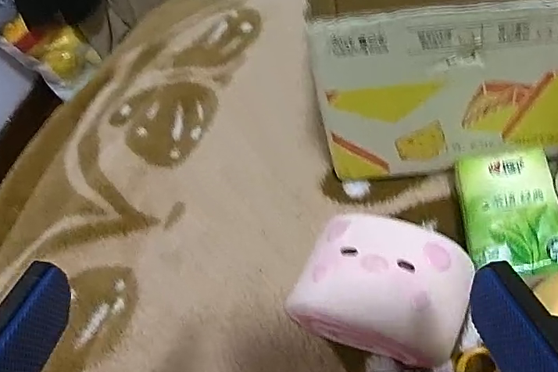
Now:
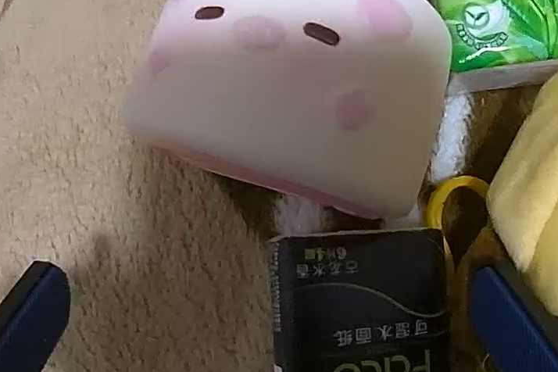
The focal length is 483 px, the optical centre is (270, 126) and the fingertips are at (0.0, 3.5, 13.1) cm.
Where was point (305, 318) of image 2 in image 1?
out of view
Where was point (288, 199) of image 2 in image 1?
[375, 358]
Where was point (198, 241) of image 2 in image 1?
out of view
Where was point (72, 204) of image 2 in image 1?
[232, 352]
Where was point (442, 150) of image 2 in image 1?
[468, 332]
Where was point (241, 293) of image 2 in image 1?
out of view
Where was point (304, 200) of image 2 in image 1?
[385, 358]
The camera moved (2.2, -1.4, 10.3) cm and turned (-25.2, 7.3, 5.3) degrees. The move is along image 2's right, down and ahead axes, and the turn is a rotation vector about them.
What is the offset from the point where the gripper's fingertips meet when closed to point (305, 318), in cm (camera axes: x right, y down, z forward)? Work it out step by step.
In image 1: out of view, so can't triangulate
Depth ≈ 10.6 cm
Right of the camera ≈ 0.8 cm
Down from the camera ≈ 4.5 cm
Offset = (right, down, depth) - fingertips = (0.8, 4.5, 10.6) - (0.0, 3.5, 13.1) = (0.8, 1.0, -2.5) cm
Would closing now pinch that exact spot? maybe
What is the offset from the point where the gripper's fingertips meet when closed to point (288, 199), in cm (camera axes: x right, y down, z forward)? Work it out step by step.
In image 1: (375, 358)
Lens distortion: too large to triangulate
Depth ≈ 14.1 cm
Right of the camera = (x - centre x) * depth / focal length = (288 - 270) * 14.1 / 483 = 0.5 cm
Down from the camera = (y - centre y) * depth / focal length = (199 - 126) * 14.1 / 483 = 2.1 cm
Offset = (right, down, depth) - fingertips = (0.5, 2.1, 14.1) - (0.0, 3.5, 13.1) = (0.5, -1.4, 1.0) cm
Would closing now pinch that exact spot? maybe
